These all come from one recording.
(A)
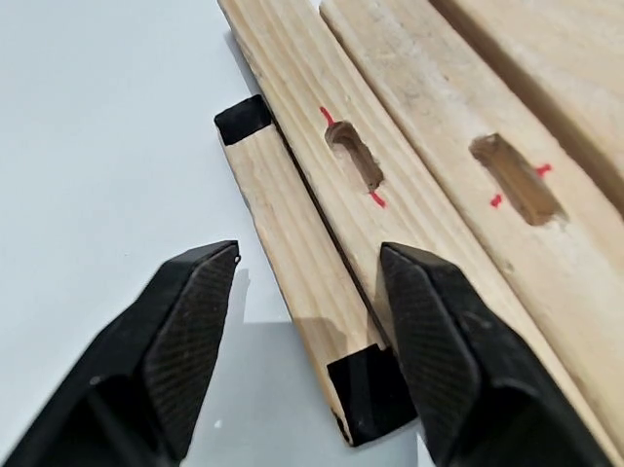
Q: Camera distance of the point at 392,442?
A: The depth is 9.9 cm.
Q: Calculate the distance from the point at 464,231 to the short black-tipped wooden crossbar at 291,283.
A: ~6.4 cm
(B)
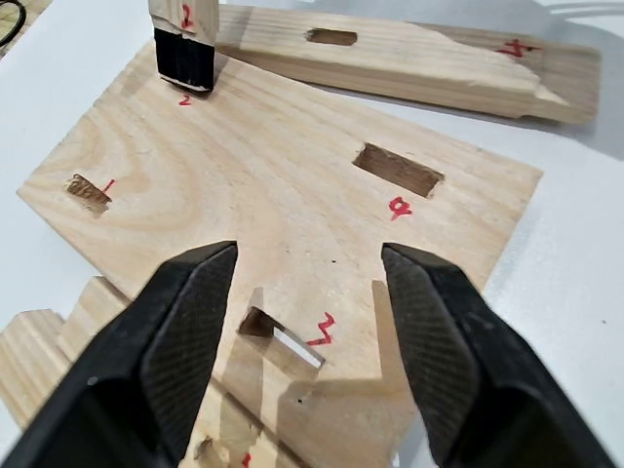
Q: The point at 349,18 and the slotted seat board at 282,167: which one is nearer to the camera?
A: The slotted seat board at 282,167, it seems.
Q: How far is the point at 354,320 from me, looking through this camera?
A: 11.4 cm, roughly.
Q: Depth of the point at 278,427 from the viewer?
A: I'd say 10.8 cm.
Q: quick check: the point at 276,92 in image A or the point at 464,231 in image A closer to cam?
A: The point at 464,231 in image A is nearer the lens.
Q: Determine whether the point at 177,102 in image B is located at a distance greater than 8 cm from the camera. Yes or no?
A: Yes
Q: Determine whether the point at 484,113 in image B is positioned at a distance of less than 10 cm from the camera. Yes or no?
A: No
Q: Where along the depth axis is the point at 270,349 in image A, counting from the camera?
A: Around 11.5 cm.
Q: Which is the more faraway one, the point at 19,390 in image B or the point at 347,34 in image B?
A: Farther: the point at 347,34 in image B
